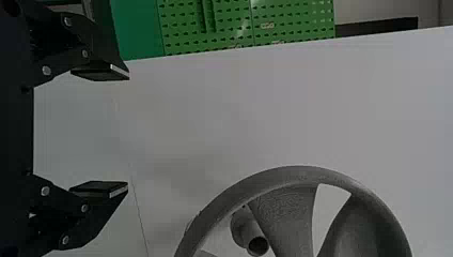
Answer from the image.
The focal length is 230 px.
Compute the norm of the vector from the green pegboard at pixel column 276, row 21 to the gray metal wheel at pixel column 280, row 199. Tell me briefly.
About 1162 mm.
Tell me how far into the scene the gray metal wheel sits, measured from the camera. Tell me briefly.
Estimated at 246 mm.
